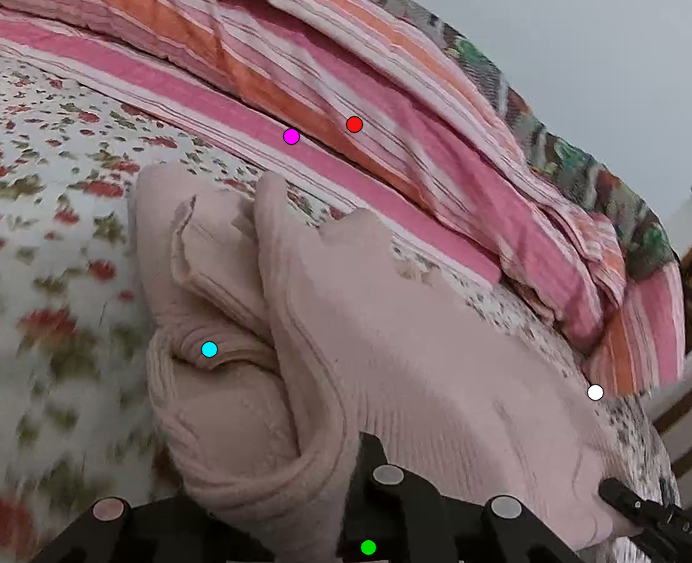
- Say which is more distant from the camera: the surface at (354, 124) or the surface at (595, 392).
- The surface at (595, 392) is farther.
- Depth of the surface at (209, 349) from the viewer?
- Roughly 3.9 in from the viewpoint.
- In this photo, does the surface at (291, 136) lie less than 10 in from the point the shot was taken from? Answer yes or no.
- no
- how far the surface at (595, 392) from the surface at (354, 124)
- The distance is about 24.3 in.
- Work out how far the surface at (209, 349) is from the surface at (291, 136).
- It comes to 14.4 in.
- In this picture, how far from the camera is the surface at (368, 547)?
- Looks like 2.7 in.
